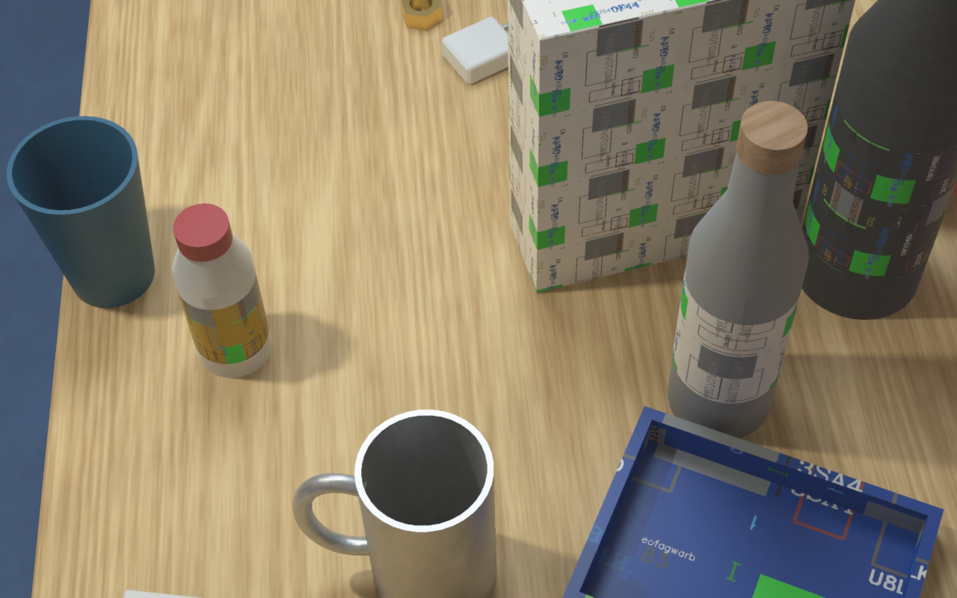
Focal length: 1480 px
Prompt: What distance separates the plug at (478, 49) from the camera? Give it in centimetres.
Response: 100.7

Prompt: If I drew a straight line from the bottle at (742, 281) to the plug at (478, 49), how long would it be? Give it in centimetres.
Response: 34.8

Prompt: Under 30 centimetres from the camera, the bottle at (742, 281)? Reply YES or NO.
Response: NO

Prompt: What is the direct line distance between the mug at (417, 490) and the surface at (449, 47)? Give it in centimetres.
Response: 35.4

